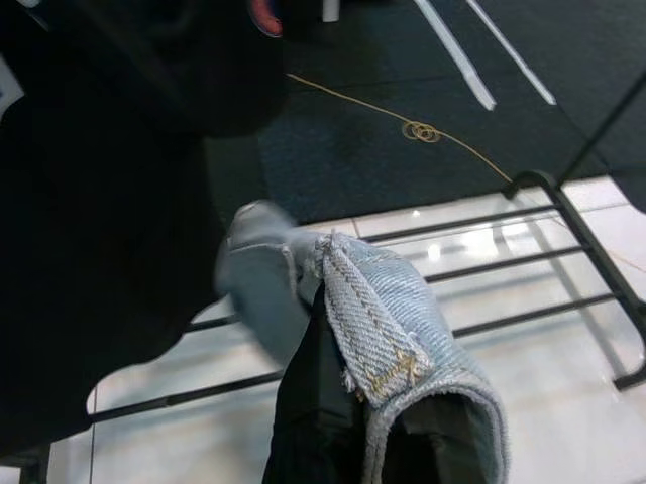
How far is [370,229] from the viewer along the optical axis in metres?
0.963

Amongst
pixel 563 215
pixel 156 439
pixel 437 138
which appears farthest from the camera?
pixel 437 138

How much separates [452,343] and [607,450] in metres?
0.925

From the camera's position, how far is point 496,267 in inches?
32.15

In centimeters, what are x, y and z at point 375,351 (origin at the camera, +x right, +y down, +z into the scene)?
(0.7, 1.7, 6.3)

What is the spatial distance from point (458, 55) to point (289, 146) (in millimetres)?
695

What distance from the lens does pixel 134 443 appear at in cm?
69.5

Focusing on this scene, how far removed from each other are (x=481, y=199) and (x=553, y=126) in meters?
0.388

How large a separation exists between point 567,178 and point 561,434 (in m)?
0.513

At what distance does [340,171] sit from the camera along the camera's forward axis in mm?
1035

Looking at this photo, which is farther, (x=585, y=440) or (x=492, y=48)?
(x=492, y=48)

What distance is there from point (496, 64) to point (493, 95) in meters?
0.165

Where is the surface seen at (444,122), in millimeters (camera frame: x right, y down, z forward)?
(330, -335, 1165)

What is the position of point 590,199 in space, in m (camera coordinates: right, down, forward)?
(0.688, -0.108, 1.071)

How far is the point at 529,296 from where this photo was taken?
0.912 m

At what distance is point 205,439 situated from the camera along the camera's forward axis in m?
0.705

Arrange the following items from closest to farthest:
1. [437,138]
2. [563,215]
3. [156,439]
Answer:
[156,439]
[563,215]
[437,138]

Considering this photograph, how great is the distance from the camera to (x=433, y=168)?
1068mm

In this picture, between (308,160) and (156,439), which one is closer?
(156,439)

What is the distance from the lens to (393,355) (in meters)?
0.062

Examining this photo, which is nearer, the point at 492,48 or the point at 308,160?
the point at 308,160

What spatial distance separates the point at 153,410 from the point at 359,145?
2.530ft

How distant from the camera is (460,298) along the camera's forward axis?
0.891 m
